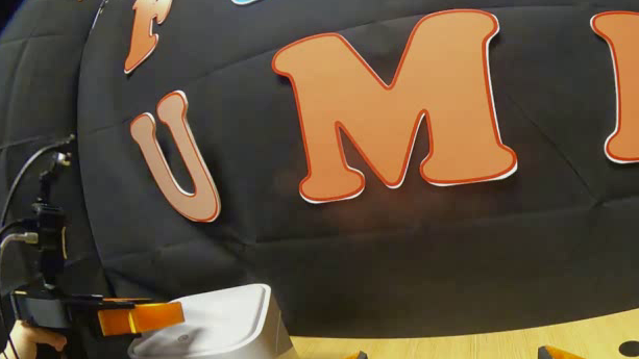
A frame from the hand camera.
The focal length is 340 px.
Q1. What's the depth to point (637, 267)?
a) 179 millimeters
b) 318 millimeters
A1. b

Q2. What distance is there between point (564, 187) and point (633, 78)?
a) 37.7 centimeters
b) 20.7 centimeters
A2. b

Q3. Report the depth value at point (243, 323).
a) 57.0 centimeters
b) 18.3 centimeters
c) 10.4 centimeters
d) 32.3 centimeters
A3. d

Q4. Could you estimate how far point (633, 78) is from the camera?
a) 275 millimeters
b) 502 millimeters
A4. a

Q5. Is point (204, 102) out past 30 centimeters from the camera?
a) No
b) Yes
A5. b

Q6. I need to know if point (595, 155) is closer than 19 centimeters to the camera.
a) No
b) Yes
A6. a

